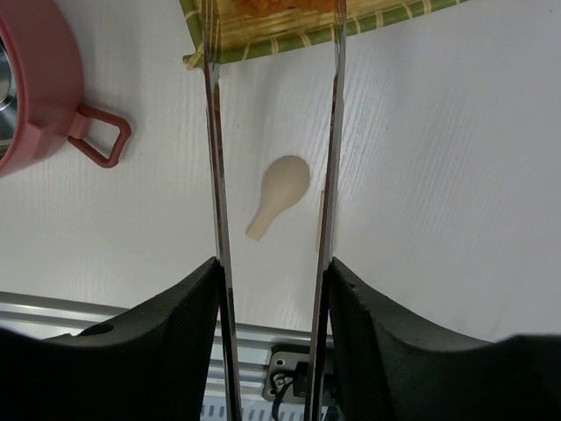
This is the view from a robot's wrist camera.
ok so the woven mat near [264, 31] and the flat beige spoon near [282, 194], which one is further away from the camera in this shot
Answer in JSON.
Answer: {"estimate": "flat beige spoon"}
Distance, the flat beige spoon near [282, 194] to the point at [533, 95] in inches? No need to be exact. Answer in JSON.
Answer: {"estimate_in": 8}
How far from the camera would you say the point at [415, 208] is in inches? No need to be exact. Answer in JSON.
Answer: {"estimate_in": 11}
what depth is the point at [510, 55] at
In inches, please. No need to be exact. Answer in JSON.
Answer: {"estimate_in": 9}
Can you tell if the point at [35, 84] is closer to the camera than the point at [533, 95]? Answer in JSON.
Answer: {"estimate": true}
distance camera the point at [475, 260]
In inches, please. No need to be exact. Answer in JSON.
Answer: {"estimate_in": 12}
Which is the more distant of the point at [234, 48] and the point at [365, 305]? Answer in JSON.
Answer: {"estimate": "point at [234, 48]"}
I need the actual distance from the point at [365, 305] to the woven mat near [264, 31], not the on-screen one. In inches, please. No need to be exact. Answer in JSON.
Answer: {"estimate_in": 7}
